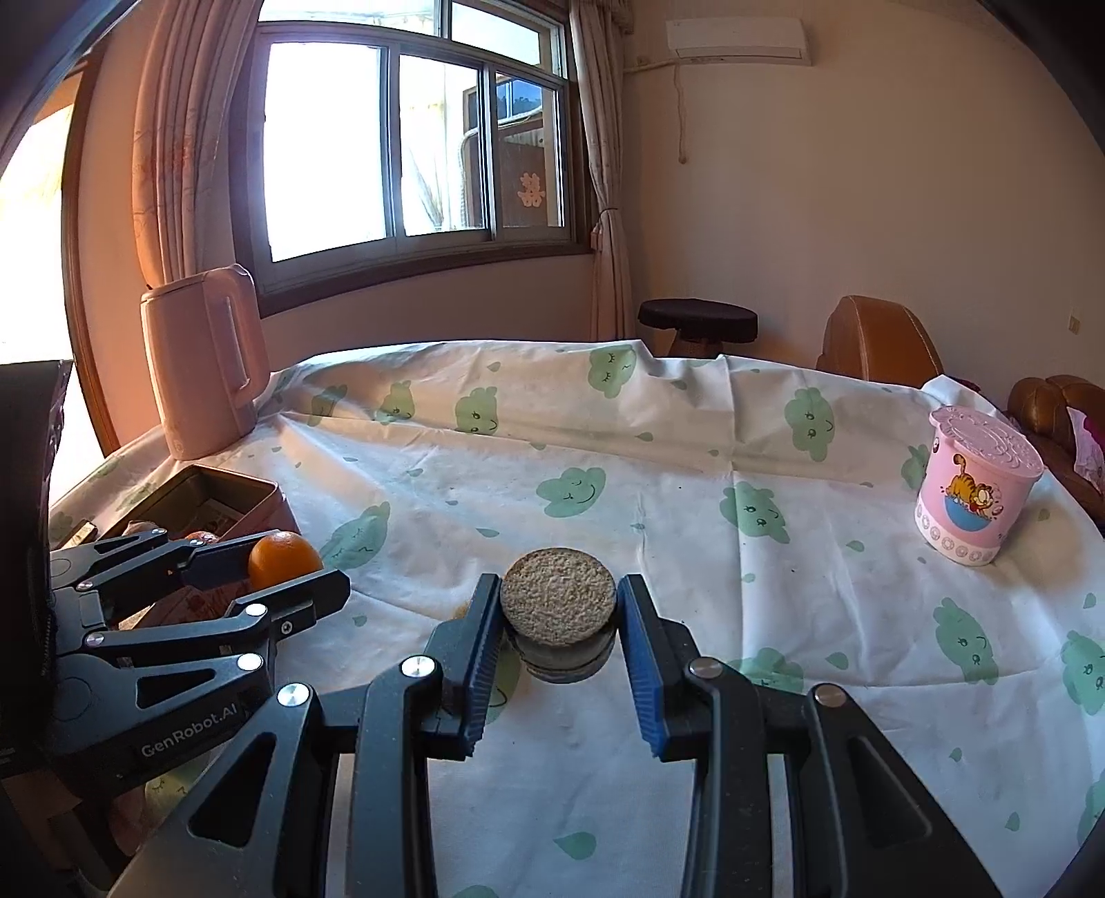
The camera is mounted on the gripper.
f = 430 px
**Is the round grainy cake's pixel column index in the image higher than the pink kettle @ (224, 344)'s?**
yes

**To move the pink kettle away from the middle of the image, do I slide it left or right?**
left

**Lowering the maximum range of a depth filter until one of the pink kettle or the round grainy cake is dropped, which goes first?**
the pink kettle

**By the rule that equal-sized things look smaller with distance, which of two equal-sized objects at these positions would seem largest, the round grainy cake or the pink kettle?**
the round grainy cake

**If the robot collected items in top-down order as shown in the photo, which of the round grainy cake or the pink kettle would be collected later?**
the round grainy cake

